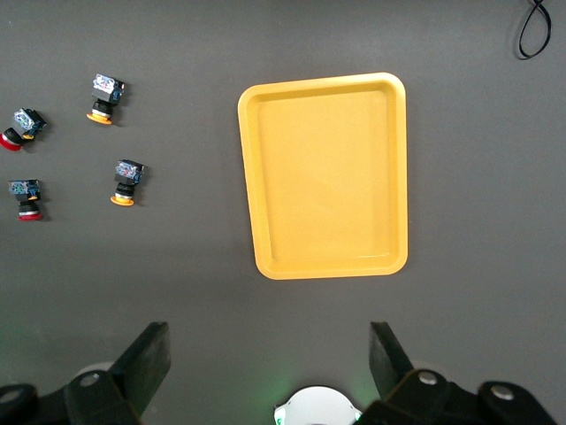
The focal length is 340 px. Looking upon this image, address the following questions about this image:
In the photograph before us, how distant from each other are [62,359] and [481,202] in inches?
35.74

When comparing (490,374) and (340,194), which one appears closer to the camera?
(340,194)

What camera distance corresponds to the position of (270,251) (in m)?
0.632

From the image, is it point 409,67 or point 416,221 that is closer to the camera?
point 409,67

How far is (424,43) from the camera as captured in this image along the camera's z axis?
530 mm

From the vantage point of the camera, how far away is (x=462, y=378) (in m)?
0.660

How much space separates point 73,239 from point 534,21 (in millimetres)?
878

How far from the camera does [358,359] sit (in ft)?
2.203

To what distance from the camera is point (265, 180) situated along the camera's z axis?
60.4 centimetres

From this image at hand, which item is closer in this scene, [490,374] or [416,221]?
[416,221]

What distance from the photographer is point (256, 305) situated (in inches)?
26.28

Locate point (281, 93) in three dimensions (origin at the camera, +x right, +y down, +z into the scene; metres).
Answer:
(-0.006, -0.192, 0.546)

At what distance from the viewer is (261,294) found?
2.168 ft

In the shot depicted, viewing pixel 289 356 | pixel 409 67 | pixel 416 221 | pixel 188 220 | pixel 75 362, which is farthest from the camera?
pixel 75 362

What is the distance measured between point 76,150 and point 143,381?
0.633 metres

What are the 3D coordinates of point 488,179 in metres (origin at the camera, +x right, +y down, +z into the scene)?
(0.340, -0.058, 0.568)

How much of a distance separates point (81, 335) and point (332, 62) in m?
0.739

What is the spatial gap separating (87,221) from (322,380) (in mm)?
563

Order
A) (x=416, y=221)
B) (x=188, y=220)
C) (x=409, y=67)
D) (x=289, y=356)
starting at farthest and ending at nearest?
(x=289, y=356), (x=188, y=220), (x=416, y=221), (x=409, y=67)

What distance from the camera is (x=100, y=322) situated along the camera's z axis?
0.713 meters

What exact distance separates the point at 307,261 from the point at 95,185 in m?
0.423

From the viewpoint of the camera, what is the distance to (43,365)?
0.756m

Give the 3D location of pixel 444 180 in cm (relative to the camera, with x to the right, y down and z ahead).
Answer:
(26.9, -5.7, 57.6)
